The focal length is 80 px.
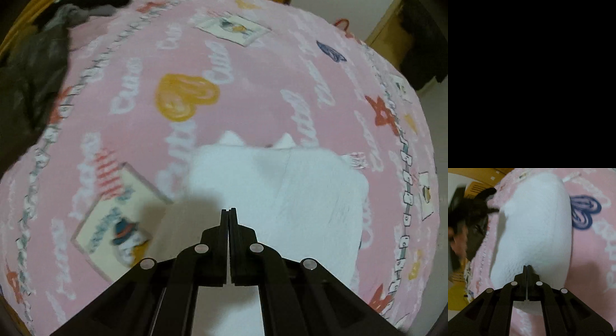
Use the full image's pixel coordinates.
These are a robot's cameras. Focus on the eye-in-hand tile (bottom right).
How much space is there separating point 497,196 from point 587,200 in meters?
0.95

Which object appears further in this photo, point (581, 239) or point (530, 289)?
point (581, 239)

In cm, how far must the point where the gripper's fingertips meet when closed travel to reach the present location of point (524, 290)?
5.3

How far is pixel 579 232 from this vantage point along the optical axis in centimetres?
15.9

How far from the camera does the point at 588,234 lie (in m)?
0.14

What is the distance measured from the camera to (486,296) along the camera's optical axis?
6.0 cm

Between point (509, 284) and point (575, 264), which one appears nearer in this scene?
point (509, 284)

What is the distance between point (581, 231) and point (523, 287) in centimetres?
16.9

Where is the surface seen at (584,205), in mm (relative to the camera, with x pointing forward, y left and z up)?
(149, -142, 121)

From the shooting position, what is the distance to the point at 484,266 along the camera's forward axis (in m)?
0.54

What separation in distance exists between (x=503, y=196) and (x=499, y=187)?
19.11 inches

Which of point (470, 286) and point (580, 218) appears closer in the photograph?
point (580, 218)

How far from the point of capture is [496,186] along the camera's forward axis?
93.3 cm

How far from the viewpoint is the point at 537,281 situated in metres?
0.09

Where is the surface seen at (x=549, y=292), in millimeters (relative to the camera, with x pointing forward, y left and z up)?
(72, -18, -40)

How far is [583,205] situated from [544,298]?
22.5cm

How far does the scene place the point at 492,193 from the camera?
78.1cm

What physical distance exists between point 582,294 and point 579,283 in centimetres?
2.8

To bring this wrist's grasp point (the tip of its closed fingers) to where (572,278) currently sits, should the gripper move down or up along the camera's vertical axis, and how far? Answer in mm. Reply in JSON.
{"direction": "down", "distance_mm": 29}

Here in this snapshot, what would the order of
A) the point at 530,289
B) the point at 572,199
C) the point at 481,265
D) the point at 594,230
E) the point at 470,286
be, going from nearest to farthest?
the point at 530,289
the point at 594,230
the point at 572,199
the point at 481,265
the point at 470,286

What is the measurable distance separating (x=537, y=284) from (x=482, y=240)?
751mm

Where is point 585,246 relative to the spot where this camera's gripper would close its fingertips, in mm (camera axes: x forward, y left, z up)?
(17, -123, 43)

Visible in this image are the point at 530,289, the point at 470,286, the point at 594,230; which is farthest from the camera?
the point at 470,286

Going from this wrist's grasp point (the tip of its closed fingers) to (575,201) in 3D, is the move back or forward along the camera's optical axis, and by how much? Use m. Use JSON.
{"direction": "forward", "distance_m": 0.036}

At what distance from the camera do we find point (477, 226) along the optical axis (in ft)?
2.12

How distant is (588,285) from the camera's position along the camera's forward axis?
126 millimetres

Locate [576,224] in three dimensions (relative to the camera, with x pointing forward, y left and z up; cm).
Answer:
(16.5, -11.1, 6.6)
